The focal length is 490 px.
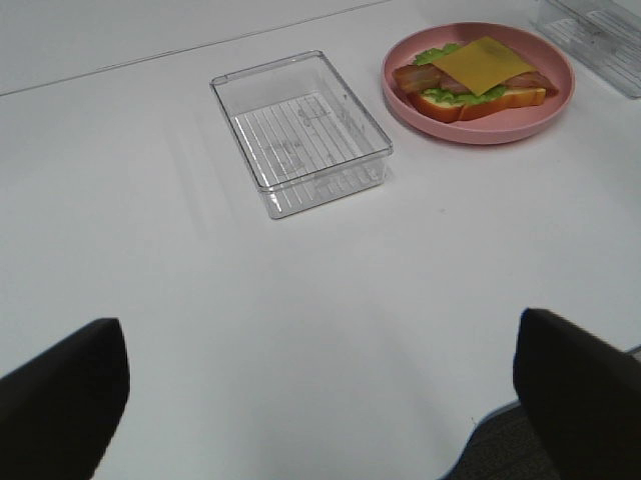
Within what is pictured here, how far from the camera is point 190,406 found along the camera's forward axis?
360mm

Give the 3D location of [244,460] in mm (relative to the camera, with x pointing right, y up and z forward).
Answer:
(-50, -162, 334)

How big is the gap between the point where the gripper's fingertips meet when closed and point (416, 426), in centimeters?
25.7

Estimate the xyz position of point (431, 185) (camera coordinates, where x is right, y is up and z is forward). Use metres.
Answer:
(0.112, 0.033, 0.491)

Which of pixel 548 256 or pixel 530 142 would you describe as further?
pixel 530 142

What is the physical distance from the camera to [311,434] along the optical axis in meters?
0.342

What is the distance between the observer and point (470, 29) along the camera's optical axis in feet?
2.040

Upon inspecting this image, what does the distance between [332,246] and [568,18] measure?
43.3 centimetres

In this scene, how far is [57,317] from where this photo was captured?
415 millimetres

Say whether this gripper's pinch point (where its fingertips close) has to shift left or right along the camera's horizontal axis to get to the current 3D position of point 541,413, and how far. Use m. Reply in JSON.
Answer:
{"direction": "right", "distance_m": 0.049}

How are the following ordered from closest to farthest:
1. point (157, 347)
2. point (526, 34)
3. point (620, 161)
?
point (157, 347), point (620, 161), point (526, 34)

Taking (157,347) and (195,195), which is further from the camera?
(195,195)

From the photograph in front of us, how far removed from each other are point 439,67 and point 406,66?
0.038 meters

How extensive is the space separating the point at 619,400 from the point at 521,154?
1.529 feet

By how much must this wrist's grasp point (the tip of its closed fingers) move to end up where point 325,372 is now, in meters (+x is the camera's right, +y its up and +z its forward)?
(0.005, -0.084, 0.250)

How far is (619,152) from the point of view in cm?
50.7

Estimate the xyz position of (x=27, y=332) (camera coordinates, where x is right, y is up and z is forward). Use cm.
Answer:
(-23.8, -9.3, 40.7)

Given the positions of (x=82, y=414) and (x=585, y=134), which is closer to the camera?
(x=82, y=414)

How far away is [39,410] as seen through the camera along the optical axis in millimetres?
86

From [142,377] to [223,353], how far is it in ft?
0.203

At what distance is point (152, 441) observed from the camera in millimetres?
345

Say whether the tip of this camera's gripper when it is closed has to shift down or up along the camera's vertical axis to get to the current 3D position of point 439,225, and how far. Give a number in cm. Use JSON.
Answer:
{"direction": "up", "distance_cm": 2.5}

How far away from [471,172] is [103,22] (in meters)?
0.586

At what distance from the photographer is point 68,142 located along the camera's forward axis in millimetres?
565

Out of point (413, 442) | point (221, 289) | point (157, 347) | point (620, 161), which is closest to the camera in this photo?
point (413, 442)

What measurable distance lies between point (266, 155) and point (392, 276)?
200mm

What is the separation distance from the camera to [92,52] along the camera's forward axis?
27.11 inches
